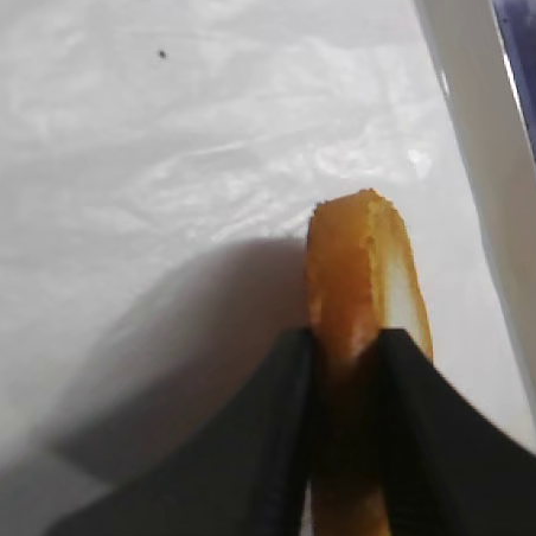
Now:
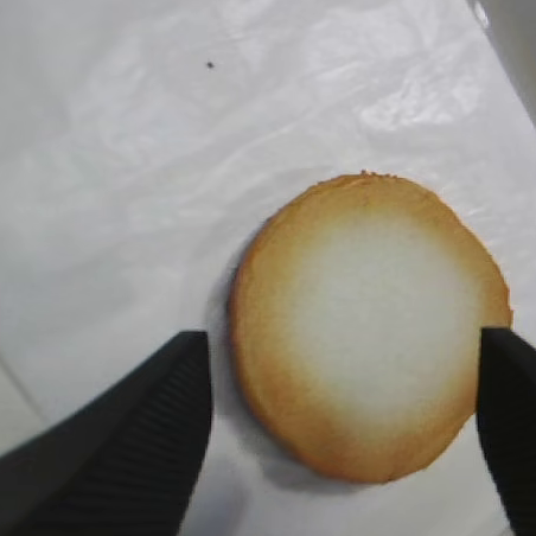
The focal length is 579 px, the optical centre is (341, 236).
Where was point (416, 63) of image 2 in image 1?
[379, 115]
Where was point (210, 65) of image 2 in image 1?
[162, 55]
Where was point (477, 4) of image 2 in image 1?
[442, 74]
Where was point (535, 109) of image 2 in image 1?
[479, 191]
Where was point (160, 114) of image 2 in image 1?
[91, 92]
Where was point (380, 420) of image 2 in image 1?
hidden
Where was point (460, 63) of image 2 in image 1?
[419, 127]
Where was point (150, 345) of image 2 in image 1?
[8, 372]
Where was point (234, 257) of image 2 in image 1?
[142, 280]
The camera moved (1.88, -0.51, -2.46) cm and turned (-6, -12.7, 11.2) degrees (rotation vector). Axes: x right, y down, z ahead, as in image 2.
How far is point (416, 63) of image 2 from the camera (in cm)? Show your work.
Match in image 1: (379, 115)
Lens distortion: small
Without the rotation = (379, 115) rotated by (6, 12.7, -11.2) degrees = (482, 26)
Parallax in x = 482 - 416 = 66 px
Pixels from centre = 482 - 341 = 141 px
Depth = (focal length * move right - pixels from centre * move ahead) / parallax = (579 * 1.88 - 141 * (-2.46)) / 66 = (1088.52 - (-346.86)) / 66 = 1435.38 / 66 = 21.7 cm
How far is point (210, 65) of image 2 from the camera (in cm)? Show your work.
Match in image 1: (162, 55)
Lens distortion: small
Without the rotation = (162, 55) rotated by (6, 12.7, -11.2) degrees = (255, 23)
Parallax in x = 255 - 210 = 45 px
Pixels from centre = 255 - 341 = -86 px
Depth = (focal length * move right - pixels from centre * move ahead) / parallax = (579 * 1.88 - (-86) * (-2.46)) / 45 = (1088.52 - 211.56) / 45 = 876.96 / 45 = 19.5 cm
